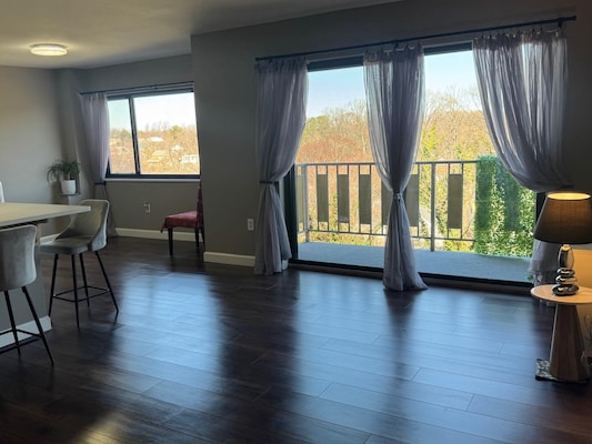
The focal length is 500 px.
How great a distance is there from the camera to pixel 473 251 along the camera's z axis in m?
5.18

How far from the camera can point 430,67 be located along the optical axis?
453 cm

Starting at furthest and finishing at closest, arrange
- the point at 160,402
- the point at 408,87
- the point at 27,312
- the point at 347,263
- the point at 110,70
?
the point at 110,70 → the point at 347,263 → the point at 408,87 → the point at 27,312 → the point at 160,402

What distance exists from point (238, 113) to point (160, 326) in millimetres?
2574

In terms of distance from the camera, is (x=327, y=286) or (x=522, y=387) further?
(x=327, y=286)

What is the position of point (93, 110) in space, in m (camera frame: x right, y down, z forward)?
(-2.98, -1.64, 7.36)

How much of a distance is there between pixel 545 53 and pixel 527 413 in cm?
273

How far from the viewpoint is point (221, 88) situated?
5472 millimetres

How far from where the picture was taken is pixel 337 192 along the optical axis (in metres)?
5.72

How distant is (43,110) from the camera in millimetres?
7216

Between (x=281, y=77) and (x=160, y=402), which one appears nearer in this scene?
(x=160, y=402)

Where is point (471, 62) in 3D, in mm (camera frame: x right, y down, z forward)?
(1525, -1385, 4436)

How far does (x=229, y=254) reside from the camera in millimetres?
5749

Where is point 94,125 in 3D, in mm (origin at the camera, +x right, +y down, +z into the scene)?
(-2983, -1424, 7397)

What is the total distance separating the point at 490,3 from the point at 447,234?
2250 millimetres

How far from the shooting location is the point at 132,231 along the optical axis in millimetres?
7609

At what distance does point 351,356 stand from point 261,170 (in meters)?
2.61

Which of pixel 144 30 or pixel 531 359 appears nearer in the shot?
pixel 531 359

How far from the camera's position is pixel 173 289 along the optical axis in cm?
481

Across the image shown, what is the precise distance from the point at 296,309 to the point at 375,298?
724 millimetres

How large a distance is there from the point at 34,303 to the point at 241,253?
2.40 meters

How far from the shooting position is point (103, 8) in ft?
13.7

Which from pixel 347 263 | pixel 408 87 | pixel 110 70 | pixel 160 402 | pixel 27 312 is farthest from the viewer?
pixel 110 70
